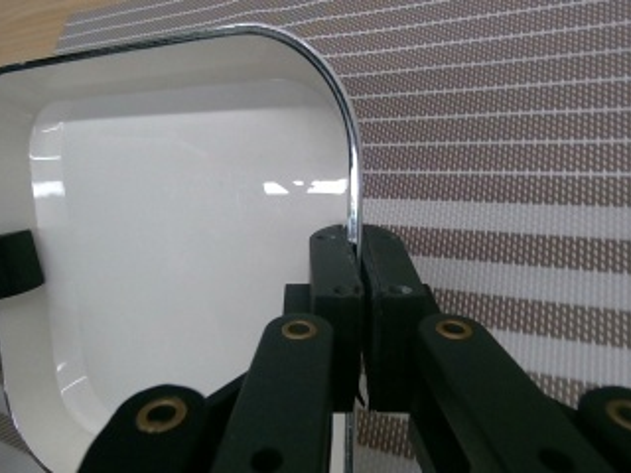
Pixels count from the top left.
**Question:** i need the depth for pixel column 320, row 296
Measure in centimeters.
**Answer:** 7.5

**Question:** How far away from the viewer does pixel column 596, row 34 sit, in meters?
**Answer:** 0.163

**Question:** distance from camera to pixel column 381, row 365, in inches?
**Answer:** 3.0

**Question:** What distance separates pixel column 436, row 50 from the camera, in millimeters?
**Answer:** 190

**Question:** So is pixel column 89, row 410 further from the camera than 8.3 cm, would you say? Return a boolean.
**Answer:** true

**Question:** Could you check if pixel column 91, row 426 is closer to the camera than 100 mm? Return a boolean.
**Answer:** false

